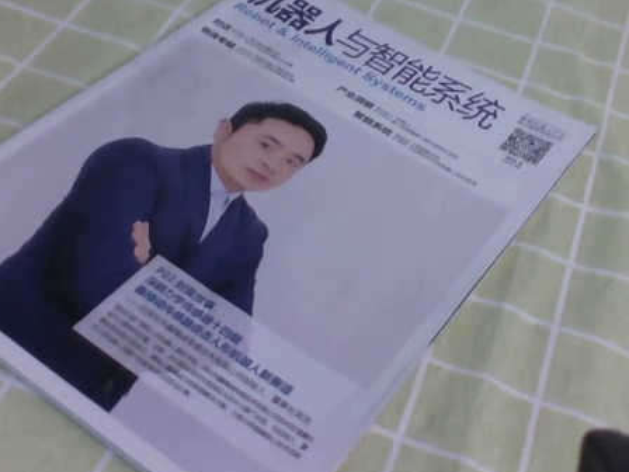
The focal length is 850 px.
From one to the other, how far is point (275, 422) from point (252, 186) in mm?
125

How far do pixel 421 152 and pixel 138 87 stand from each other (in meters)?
0.15

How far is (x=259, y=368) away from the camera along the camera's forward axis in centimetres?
34.2

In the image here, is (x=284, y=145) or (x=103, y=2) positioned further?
(x=103, y=2)

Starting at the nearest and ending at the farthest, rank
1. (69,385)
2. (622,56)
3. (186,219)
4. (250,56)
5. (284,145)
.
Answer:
(69,385)
(186,219)
(284,145)
(250,56)
(622,56)

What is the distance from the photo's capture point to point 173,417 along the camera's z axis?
0.32 meters

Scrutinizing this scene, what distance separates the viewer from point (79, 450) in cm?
31.1

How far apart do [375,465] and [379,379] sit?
38mm

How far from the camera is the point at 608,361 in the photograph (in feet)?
1.21

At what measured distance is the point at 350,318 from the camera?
1.197ft

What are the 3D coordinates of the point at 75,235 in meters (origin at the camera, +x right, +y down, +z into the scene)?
(-0.105, 0.000, 0.372)

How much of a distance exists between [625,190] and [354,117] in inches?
5.64

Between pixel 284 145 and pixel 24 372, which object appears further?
pixel 284 145

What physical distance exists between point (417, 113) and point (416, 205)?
6.8 centimetres

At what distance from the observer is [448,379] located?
1.155 feet

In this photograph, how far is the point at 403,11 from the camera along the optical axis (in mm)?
518

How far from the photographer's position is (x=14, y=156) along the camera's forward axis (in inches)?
15.63

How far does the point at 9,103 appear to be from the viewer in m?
0.42

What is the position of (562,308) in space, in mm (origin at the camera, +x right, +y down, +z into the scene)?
(111, 33, 385)

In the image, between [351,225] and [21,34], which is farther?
[21,34]

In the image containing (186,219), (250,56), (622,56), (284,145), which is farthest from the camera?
(622,56)

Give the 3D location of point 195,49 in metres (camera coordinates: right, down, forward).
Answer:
(-0.064, -0.101, 0.466)

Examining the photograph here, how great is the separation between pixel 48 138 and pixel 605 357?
0.27m
